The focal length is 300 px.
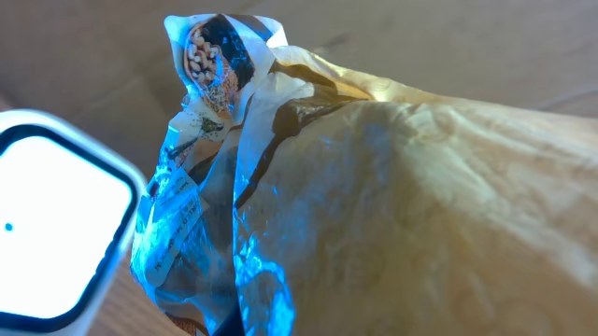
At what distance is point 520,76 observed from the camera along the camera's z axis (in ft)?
0.601

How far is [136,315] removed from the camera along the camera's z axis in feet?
0.778

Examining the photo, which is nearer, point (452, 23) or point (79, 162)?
point (79, 162)

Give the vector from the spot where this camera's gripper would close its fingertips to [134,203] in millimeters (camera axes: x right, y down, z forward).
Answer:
(-94, -13, 80)

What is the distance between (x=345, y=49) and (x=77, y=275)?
19.2cm

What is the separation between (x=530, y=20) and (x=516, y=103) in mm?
48

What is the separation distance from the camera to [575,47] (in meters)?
0.173

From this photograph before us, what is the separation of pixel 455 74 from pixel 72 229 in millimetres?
230

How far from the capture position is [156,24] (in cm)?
19.3

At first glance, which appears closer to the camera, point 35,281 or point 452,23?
point 35,281

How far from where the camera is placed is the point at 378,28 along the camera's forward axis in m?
0.180

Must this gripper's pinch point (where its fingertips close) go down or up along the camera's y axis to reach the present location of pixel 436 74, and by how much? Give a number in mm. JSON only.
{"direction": "up", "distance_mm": 93}

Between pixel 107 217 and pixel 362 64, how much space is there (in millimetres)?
172

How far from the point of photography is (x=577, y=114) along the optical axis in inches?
7.48

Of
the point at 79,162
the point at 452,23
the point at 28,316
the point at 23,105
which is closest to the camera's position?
the point at 28,316

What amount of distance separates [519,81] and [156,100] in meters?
0.241

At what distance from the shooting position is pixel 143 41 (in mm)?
199

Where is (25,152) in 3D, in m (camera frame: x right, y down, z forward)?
(-0.122, -0.006, 0.136)

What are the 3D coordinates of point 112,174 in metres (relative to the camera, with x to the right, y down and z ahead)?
(-0.102, 0.004, 0.167)

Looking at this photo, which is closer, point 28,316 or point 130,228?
point 28,316

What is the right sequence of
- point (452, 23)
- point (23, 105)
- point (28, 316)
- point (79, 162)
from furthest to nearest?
1. point (23, 105)
2. point (452, 23)
3. point (79, 162)
4. point (28, 316)

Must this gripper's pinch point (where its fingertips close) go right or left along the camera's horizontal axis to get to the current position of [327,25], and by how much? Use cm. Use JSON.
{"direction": "right", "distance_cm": 1.9}

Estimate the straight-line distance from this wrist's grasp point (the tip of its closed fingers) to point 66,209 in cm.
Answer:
12.4

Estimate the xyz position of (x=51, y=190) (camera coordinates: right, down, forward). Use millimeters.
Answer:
(-116, 11, 142)

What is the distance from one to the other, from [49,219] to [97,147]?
0.042 meters

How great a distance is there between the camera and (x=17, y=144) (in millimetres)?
134

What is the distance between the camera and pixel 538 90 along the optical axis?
0.610 ft
